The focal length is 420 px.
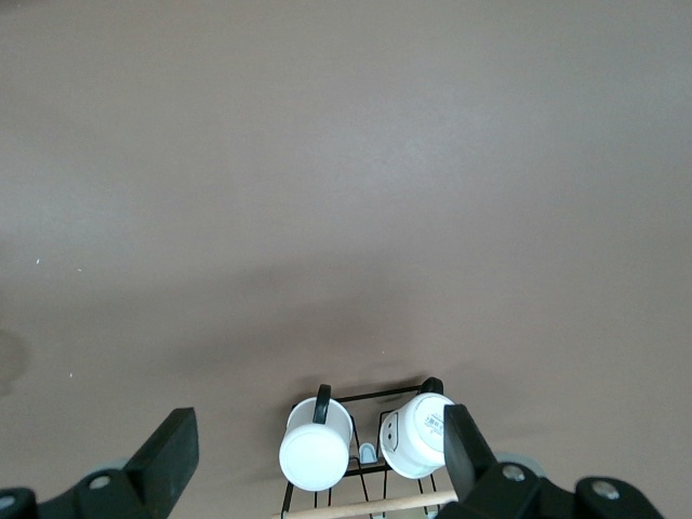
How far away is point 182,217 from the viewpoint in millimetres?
620

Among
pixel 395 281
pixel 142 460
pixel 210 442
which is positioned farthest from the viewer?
pixel 210 442

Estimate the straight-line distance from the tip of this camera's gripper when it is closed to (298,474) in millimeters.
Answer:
418

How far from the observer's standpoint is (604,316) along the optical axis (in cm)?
63.8

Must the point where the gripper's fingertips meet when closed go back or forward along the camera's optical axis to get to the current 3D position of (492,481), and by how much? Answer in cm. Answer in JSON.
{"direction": "back", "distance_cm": 6.2}

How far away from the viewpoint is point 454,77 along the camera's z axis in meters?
0.586

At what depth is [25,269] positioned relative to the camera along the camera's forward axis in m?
0.633

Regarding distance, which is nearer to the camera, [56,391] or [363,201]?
[363,201]

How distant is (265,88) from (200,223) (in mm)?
217

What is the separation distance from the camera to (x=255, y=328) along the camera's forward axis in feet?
2.118

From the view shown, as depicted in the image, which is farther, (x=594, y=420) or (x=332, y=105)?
(x=594, y=420)

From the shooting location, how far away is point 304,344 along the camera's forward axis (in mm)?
649

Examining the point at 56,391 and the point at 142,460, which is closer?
the point at 142,460

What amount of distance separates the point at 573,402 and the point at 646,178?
1.176 ft

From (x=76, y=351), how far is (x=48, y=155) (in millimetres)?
302

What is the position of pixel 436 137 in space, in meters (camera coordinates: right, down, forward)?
(0.126, -0.177, 0.599)

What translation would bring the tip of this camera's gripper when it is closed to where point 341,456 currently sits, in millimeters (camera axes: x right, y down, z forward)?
(1, 186, 359)

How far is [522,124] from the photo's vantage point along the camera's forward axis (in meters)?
0.595

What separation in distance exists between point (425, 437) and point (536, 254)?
0.316 m

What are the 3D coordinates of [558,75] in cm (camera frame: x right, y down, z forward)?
(29.5, -26.2, 58.4)

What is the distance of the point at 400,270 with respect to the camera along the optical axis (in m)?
0.630

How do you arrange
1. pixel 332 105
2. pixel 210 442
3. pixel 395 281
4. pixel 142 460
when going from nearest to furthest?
pixel 142 460 < pixel 332 105 < pixel 395 281 < pixel 210 442

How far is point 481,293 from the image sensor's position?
2.080ft

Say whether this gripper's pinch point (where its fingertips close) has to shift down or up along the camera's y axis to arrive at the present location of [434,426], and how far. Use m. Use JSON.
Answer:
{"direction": "down", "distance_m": 0.142}

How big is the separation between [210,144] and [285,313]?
0.272 metres

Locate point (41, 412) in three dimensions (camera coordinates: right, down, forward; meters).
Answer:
(-0.496, 0.244, 0.669)

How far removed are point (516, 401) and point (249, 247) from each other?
48.3cm
